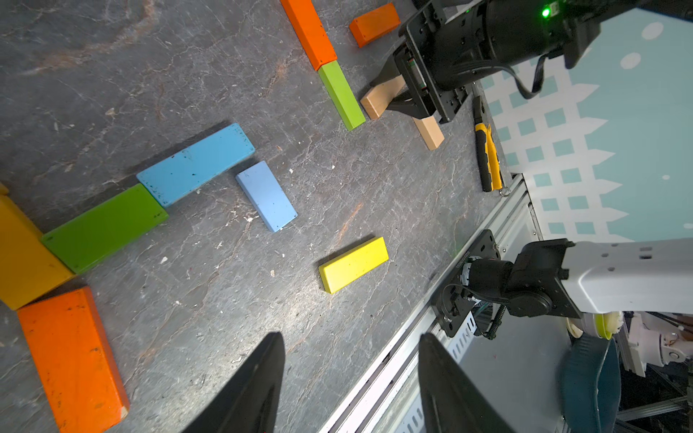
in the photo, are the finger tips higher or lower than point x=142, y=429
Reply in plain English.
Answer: In the photo, the finger tips appear higher than point x=142, y=429.
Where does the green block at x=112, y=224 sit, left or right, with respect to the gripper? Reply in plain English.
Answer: To reach the green block at x=112, y=224, the hand has to go left.
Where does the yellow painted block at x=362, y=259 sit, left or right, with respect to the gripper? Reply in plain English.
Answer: To reach the yellow painted block at x=362, y=259, the hand has to go right.
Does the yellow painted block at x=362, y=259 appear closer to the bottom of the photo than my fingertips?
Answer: No.
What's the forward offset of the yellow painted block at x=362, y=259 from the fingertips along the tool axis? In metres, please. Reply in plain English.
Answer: The axial distance from the jaws to the yellow painted block at x=362, y=259 is 0.165 m.
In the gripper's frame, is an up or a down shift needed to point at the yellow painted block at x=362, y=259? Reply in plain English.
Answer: In gripper coordinates, the vertical direction toward the yellow painted block at x=362, y=259 is down.
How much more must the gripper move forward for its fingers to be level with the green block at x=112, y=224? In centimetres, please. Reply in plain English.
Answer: Counting only the direction the gripper points, the green block at x=112, y=224 is ahead of the jaw tips by 8.4 cm.
